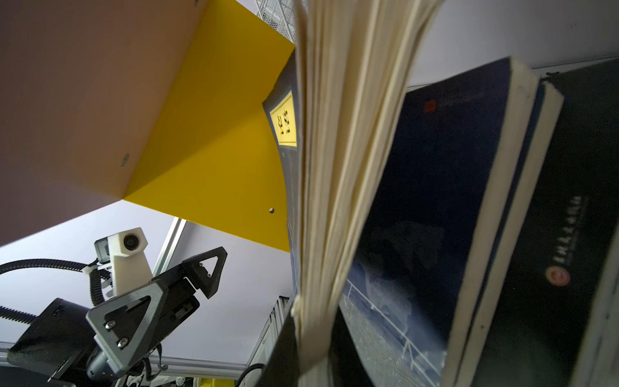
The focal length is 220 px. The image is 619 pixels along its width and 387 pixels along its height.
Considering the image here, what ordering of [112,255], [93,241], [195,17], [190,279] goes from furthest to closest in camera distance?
[93,241], [190,279], [112,255], [195,17]

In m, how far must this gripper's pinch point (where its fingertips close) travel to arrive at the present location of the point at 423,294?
0.05

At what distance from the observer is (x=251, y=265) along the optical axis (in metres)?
0.70

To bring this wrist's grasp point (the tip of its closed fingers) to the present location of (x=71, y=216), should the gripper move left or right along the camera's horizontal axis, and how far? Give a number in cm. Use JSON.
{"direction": "left", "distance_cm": 14.1}

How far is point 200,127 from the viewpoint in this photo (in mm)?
207

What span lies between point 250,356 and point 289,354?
0.94 m

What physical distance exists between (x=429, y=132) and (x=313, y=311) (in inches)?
3.93

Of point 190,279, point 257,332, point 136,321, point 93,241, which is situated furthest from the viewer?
point 257,332

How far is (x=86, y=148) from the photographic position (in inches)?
4.35

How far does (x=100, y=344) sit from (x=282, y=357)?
275mm

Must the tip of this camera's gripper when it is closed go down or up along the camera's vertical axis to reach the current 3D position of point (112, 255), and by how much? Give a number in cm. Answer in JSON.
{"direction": "down", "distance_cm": 3.2}

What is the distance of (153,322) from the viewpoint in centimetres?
22.1

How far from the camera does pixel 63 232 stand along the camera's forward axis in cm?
53.1

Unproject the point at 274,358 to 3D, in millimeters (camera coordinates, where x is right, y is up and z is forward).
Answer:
(-11, -46, 62)

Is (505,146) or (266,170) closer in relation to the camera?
(505,146)

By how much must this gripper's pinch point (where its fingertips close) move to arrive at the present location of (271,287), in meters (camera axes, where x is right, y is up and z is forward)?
(-0.141, -0.277, 0.654)

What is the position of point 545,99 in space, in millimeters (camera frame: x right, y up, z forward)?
(99, 34, 92)

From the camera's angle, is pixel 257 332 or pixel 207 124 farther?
pixel 257 332

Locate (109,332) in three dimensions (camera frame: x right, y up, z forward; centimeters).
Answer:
(-20.3, -13.7, 21.7)

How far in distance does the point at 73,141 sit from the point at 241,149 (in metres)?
0.13

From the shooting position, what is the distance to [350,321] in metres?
0.44

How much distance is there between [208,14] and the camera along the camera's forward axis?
0.20m

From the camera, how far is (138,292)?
0.725ft

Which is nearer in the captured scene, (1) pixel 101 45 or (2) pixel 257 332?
(1) pixel 101 45

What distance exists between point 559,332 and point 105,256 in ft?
1.35

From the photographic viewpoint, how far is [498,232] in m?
0.09

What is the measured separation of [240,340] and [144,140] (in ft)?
2.63
